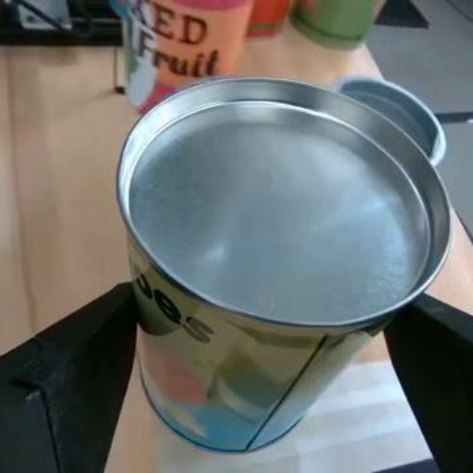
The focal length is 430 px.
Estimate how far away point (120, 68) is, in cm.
48.5
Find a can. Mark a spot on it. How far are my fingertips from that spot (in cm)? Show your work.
Where the fingertips would meet: pixel (272, 310), depth ≈ 10.9 cm
Can: pixel (185, 34), depth ≈ 20.2 cm
Forward = object depth - fingertip depth = 20.2 - 10.9 = 9.3 cm
Right of the fingertips ≈ -3.2 cm
Down from the fingertips ≈ -11.4 cm
Distance = sqrt(forward^2 + right^2 + down^2) = sqrt(9.3^2 + (-3.2)^2 + (-11.4)^2) = 15.1 cm
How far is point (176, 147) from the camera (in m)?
0.09
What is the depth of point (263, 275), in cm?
7.8
